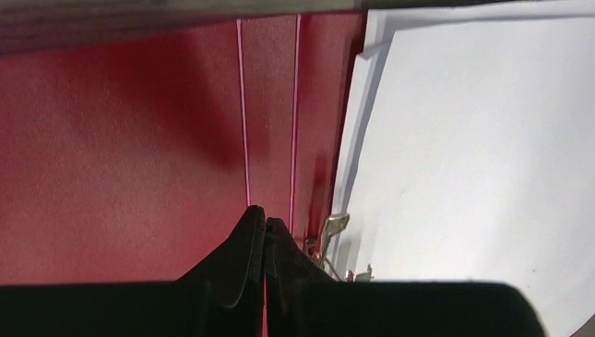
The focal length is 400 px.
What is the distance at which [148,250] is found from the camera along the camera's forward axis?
6.61 inches

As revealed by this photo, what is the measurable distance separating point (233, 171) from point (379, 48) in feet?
0.225

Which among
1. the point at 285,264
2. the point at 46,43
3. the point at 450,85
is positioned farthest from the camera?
the point at 450,85

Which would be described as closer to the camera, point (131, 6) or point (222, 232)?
point (131, 6)

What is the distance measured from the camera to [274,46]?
12.6 centimetres

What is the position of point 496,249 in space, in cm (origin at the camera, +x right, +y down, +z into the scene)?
(10.9, 4.5, 22.4)

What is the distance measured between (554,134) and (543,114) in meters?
0.015

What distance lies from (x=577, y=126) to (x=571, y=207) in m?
0.058

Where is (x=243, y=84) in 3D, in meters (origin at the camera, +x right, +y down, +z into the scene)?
(-0.018, -0.028, 0.132)

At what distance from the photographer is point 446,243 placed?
0.209 metres

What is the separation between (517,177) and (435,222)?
0.136 ft

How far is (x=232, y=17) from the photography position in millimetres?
118

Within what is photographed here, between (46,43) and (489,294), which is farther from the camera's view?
(46,43)

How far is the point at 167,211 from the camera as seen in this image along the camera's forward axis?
15.8 centimetres

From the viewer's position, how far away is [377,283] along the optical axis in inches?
1.36

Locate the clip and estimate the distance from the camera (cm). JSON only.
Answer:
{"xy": [332, 232], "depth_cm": 18.4}

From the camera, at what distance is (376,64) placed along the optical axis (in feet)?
0.447

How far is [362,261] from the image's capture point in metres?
0.203
